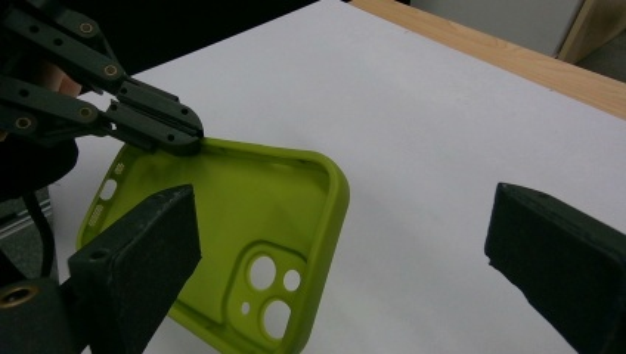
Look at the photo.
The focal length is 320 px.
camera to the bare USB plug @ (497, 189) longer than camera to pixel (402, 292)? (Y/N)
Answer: I don't see a bare USB plug.
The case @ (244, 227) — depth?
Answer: The case @ (244, 227) has a depth from the camera of 13.4 centimetres.
